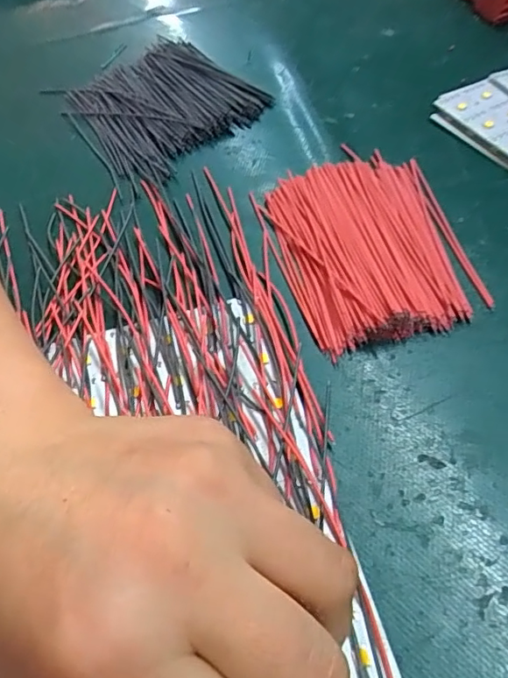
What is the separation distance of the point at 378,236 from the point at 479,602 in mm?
165

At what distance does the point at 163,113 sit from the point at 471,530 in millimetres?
315

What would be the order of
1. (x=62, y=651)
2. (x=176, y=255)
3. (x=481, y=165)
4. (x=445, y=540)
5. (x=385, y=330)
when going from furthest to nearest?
(x=481, y=165) → (x=176, y=255) → (x=385, y=330) → (x=445, y=540) → (x=62, y=651)

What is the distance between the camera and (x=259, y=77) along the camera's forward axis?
391 millimetres

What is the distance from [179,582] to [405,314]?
162 millimetres

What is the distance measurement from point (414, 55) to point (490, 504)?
13.48 inches

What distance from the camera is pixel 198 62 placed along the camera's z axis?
1.313ft

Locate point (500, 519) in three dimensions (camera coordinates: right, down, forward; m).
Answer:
(0.088, 0.065, 0.190)

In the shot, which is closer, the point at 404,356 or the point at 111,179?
the point at 404,356

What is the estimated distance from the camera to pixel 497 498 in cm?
19.4

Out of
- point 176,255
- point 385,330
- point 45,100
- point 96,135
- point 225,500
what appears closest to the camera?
point 225,500

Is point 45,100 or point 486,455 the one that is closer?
point 486,455

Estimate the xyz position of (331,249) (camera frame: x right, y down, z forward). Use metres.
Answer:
(0.039, -0.045, 0.265)

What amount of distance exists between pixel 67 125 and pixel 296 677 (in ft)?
1.22

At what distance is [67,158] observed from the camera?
0.35 meters

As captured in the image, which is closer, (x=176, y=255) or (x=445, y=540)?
(x=445, y=540)

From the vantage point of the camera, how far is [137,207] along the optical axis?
0.31 metres

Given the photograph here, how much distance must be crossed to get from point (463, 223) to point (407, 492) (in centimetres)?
15.7

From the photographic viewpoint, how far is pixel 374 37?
16.25 inches

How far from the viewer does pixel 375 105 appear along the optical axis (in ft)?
1.16

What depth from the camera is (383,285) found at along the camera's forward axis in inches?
9.59

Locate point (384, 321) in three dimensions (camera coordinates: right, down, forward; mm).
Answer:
(58, -8, 234)

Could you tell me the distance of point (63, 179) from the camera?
1.099 feet
